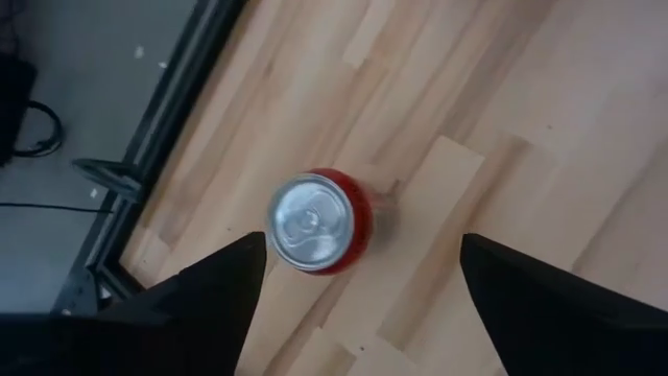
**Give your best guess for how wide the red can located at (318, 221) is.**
61 millimeters

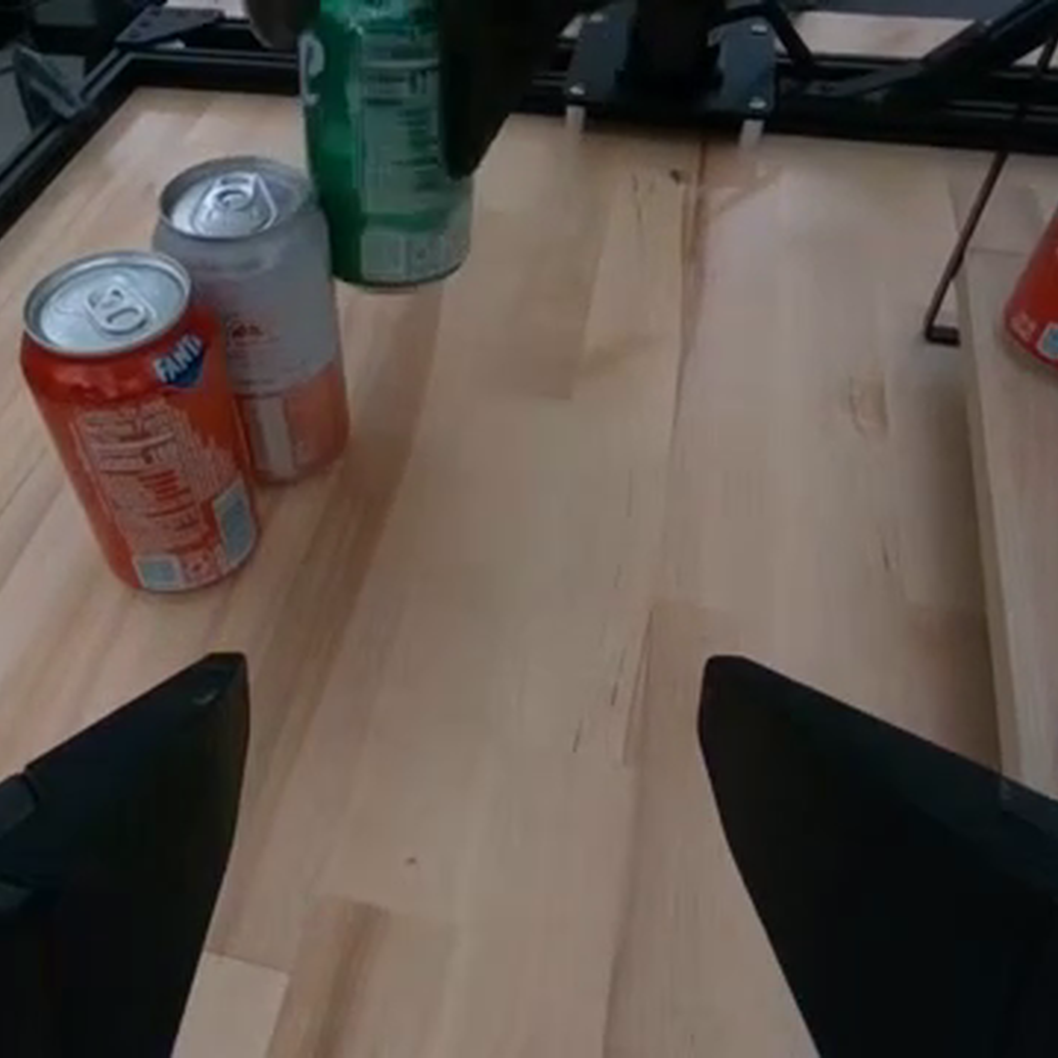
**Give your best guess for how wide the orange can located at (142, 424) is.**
62 millimeters

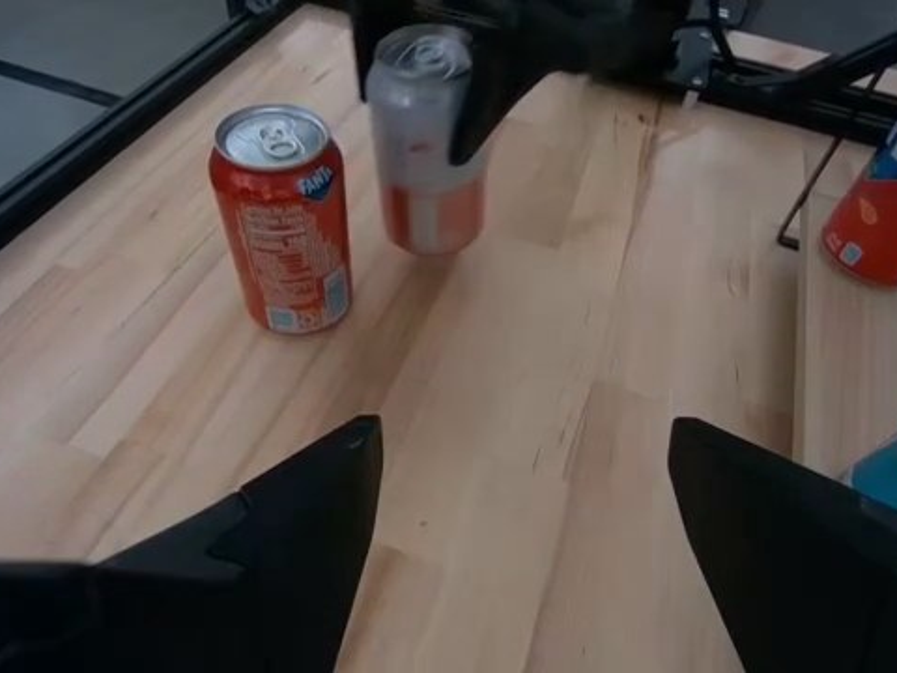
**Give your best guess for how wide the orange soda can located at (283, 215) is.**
61 millimeters

